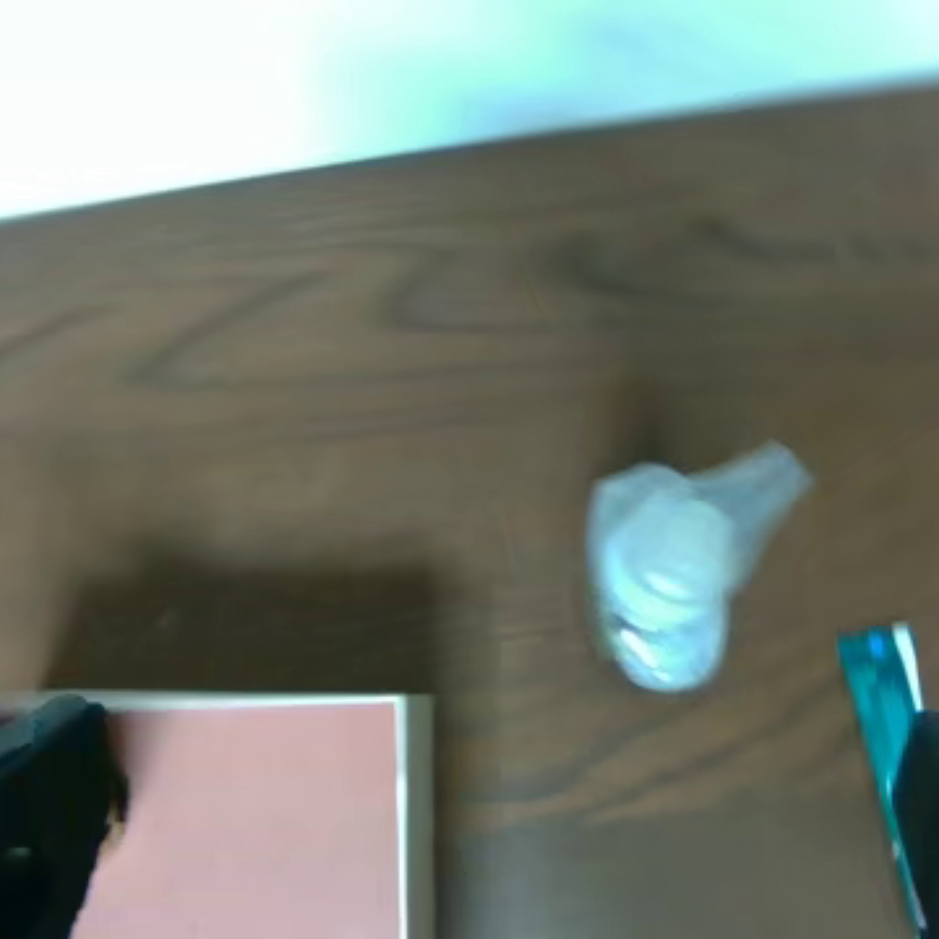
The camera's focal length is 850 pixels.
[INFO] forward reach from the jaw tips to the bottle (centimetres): 17.3
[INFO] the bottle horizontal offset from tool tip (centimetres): 5.9 to the right
